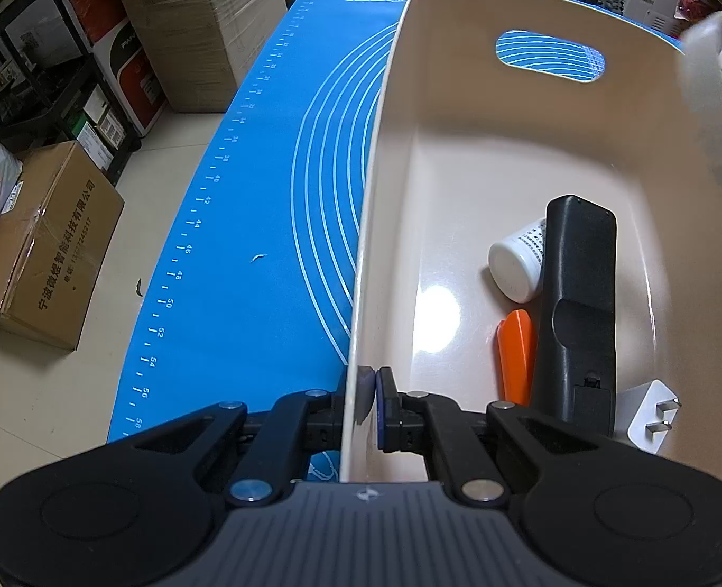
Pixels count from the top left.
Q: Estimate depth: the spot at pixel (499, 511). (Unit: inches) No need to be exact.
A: approximately 2 inches
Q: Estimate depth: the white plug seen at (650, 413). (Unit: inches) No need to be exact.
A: approximately 6 inches
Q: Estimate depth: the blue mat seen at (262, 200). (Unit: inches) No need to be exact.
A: approximately 10 inches
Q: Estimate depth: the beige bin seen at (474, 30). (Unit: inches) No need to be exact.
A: approximately 8 inches
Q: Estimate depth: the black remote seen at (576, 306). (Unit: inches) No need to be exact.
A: approximately 7 inches
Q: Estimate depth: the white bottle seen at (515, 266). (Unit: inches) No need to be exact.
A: approximately 8 inches
